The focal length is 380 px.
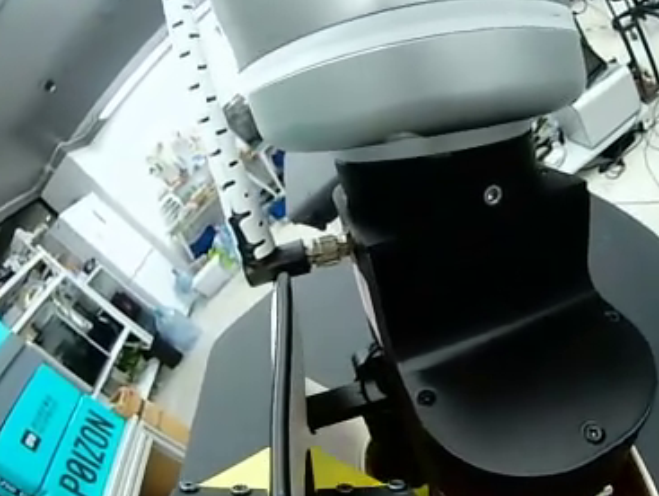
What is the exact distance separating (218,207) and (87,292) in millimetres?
2122

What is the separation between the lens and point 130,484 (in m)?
0.720

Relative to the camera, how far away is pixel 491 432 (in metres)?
0.072

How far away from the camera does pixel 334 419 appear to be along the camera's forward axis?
144mm

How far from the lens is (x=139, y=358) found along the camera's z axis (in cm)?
349.8

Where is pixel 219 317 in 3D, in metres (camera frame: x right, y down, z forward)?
(-1.062, 0.658, 3.541)

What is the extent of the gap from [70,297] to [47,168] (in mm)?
2294

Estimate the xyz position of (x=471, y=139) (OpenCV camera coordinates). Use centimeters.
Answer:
(3.4, -2.7, 8.5)

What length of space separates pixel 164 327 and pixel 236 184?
12.394 feet

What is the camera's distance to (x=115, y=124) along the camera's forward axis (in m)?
4.620

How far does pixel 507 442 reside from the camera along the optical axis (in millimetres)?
69

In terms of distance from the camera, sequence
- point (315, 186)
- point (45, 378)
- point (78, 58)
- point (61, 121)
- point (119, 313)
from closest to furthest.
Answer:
point (45, 378)
point (315, 186)
point (119, 313)
point (78, 58)
point (61, 121)

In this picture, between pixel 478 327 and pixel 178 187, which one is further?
pixel 178 187

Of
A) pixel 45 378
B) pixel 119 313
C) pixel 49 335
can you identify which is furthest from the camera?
pixel 119 313

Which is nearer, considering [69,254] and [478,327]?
[478,327]

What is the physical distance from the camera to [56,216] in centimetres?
437.9

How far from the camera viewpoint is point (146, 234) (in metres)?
4.586

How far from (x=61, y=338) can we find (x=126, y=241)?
1725 mm

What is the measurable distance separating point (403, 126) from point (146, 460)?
1.070 meters

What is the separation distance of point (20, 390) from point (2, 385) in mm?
54

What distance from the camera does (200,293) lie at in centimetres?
425.8

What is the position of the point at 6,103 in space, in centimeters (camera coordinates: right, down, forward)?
(-354.0, -188.7, 293.9)

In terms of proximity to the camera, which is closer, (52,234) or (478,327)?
(478,327)
